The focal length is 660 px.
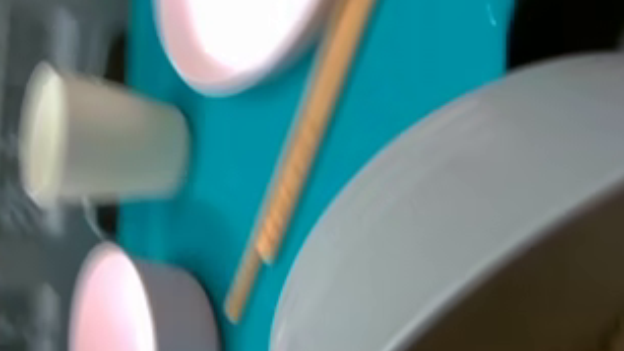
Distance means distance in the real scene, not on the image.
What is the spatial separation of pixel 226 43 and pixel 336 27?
93 mm

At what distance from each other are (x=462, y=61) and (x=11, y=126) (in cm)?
30.5

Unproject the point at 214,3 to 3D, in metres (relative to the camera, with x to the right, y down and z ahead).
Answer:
(-0.058, -0.102, 0.388)

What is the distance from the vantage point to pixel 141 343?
16.51 inches

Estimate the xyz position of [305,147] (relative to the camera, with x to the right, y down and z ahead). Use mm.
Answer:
(-3, -13, 309)

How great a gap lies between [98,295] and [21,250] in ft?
0.21

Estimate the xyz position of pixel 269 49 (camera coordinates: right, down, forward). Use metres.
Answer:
(-0.022, -0.064, 0.336)

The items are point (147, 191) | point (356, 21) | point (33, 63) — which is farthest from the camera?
point (33, 63)

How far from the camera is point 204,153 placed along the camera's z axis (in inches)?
15.20

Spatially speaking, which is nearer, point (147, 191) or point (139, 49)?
point (147, 191)

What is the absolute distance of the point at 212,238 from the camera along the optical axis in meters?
0.37

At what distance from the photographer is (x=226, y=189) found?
1.196 ft

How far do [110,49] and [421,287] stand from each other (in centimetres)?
42.2

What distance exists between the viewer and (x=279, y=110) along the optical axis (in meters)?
0.33

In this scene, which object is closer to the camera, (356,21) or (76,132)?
(356,21)

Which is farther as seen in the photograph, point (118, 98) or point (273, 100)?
point (118, 98)

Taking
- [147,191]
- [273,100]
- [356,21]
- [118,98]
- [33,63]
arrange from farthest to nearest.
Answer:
[33,63] > [147,191] > [118,98] > [273,100] > [356,21]

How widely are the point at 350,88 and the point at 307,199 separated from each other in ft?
0.18

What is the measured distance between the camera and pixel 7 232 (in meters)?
0.41

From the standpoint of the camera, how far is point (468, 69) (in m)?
0.25

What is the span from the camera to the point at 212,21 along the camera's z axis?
1.268 feet

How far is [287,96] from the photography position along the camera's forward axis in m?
0.33

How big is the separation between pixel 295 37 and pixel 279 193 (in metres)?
0.07
